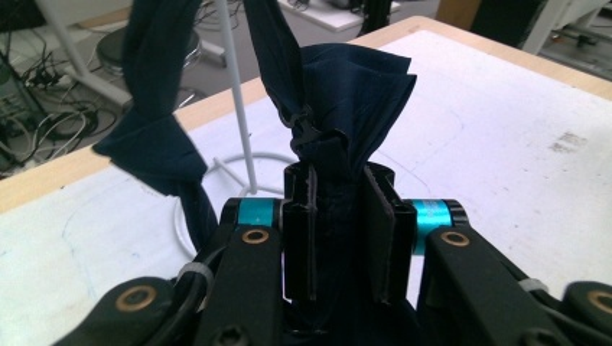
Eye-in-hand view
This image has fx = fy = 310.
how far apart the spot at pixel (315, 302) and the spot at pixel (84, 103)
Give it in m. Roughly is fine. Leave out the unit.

1.74

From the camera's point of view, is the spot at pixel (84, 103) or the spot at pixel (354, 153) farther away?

spot at pixel (84, 103)

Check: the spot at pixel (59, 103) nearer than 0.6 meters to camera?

No

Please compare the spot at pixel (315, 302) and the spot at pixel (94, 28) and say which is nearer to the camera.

spot at pixel (315, 302)

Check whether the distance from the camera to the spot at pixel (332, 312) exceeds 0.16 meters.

No

